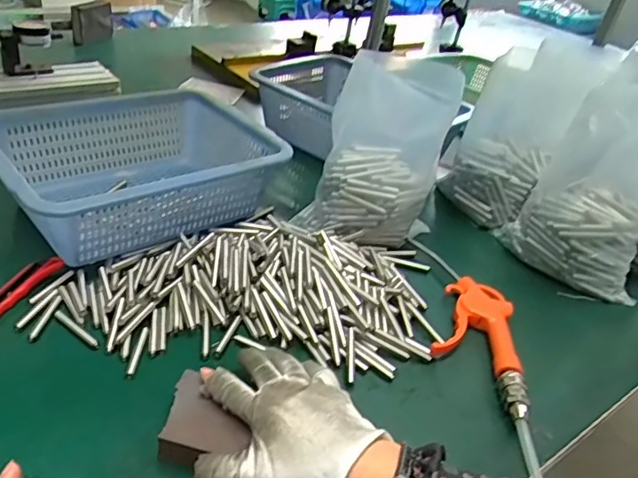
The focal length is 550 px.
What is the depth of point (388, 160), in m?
0.555
